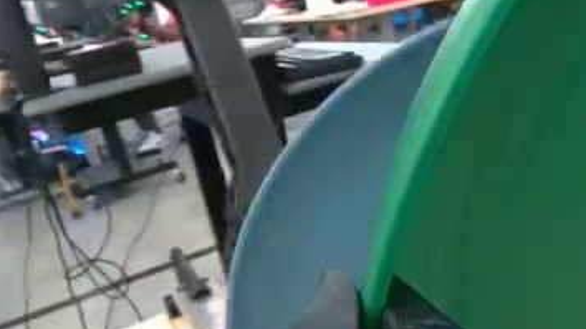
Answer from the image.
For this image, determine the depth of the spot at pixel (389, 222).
8.8 centimetres
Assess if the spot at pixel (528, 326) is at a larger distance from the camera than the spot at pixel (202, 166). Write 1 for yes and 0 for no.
0
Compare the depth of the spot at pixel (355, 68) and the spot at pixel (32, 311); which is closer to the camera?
The spot at pixel (355, 68)
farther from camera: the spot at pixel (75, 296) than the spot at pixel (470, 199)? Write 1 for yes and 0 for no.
1
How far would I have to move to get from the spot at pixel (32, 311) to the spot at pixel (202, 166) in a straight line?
132.5 centimetres
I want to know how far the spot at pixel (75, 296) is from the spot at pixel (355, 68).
183.6 centimetres
